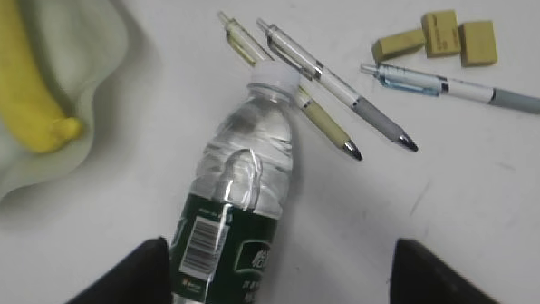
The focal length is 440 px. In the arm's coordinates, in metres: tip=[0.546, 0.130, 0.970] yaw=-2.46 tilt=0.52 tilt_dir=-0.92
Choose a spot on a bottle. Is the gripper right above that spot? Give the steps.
Bottle: pixel (234, 240)
Where the gripper would land: (271, 248)
Offset right in the image ≈ -0.022 m
Offset up in the image ≈ 0.005 m
Image right, in the arm's axes = (cos(yaw), sin(yaw)) = (cos(-2.46), sin(-2.46)) = (-0.777, -0.630)
Image up, in the arm's axes = (-sin(yaw), cos(yaw)) = (0.630, -0.777)
Move = offset right × image right + offset up × image up = -0.022 × (-0.777, -0.630) + 0.005 × (0.630, -0.777) = (0.020, 0.010) m
Goal = tip + move = (0.546, 0.130) + (0.020, 0.010) = (0.566, 0.140) m
Length of the move = √(0.020² + 0.010²) = 0.022 m
Lined up (within 0.02 m)? 0.022 ≥ 0.02, so no
